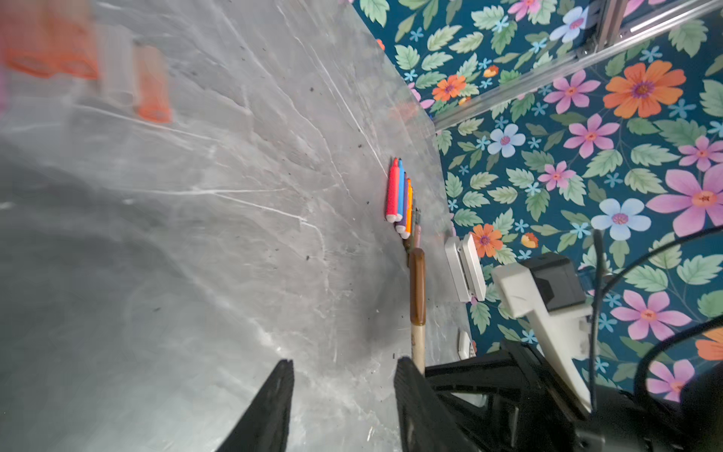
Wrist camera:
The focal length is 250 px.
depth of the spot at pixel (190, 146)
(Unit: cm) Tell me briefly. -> The depth is 16.5 centimeters.
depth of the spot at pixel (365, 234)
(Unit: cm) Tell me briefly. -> The depth is 32.0 centimeters.
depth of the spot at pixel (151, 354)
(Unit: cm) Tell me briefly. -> The depth is 12.9 centimeters.
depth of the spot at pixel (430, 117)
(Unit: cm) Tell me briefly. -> The depth is 78.3 centimeters.
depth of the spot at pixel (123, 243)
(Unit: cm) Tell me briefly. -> The depth is 12.8 centimeters.
